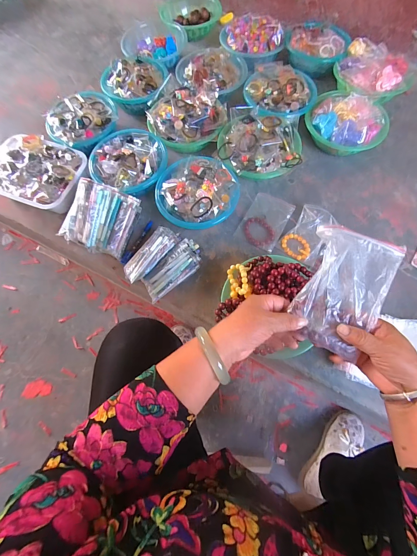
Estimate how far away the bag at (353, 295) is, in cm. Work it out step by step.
Edges: (362, 235), (321, 348)
True size ≈ 15.8 cm
Size in pixels = √((362 − 321)² + (348 − 235)²) = 120 px
Focal length ≈ 260 px
Depth = focal length × true size ÷ size in pixels = 260 × 15.8 ÷ 120 = 34.2 cm
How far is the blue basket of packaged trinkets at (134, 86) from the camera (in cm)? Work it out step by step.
Edges: (156, 61), (125, 111)
True size ≈ 20.1 cm
Size in pixels = √((156 − 125)² + (111 − 61)²) = 59 px
Depth = focal length × true size ÷ size in pixels = 260 × 20.1 ÷ 59 = 88.6 cm
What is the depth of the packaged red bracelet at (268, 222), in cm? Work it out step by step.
Edges: (271, 195), (243, 247)
True size ≈ 16.8 cm
Size in pixels = √((271 − 243)² + (247 − 195)²) = 59 px
Depth = focal length × true size ÷ size in pixels = 260 × 16.8 ÷ 59 = 74.0 cm
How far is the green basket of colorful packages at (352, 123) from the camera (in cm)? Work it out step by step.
Edges: (304, 123), (389, 123)
True size ≈ 26.0 cm
Size in pixels = 389 − 304 = 85 px
Depth = focal length × true size ÷ size in pixels = 260 × 26.0 ÷ 85 = 79.5 cm
